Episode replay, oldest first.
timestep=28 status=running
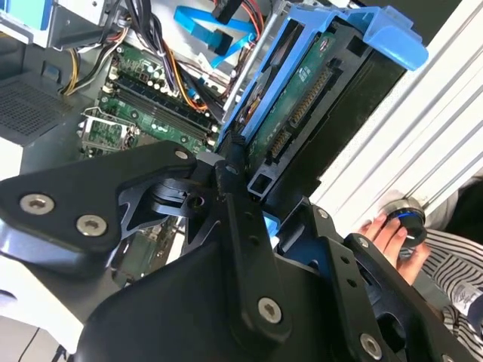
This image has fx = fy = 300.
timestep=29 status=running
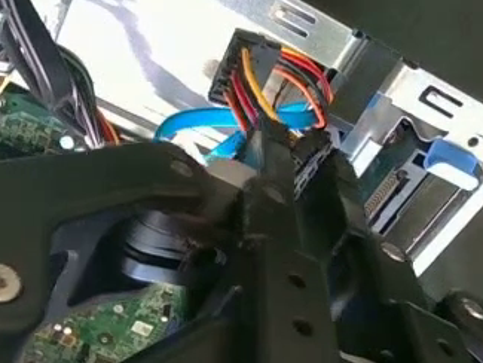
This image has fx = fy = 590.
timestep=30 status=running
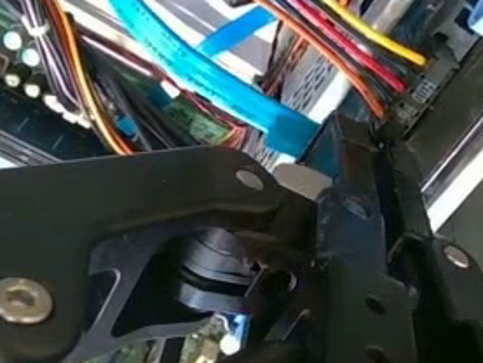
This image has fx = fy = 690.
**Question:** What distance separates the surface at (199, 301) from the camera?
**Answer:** Around 11.2cm.

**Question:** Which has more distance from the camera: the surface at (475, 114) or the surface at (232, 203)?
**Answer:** The surface at (475, 114).

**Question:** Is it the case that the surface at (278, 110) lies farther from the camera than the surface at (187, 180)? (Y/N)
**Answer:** Y.

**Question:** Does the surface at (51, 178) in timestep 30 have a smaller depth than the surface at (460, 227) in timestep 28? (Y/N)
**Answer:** Y.

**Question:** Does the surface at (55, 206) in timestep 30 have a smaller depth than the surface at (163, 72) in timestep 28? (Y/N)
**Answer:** Y.

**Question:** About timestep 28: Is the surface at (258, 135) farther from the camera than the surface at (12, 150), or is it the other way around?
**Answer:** The surface at (12, 150).

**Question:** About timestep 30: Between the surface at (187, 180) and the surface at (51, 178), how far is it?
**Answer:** Around 2.1cm.

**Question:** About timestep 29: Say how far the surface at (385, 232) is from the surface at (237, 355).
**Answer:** Around 12.9cm.

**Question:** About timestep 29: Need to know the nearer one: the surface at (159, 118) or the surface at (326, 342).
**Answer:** The surface at (326, 342).

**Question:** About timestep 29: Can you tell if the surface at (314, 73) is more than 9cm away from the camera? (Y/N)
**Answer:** Y.

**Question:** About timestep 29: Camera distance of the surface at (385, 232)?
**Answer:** Around 20.2cm.

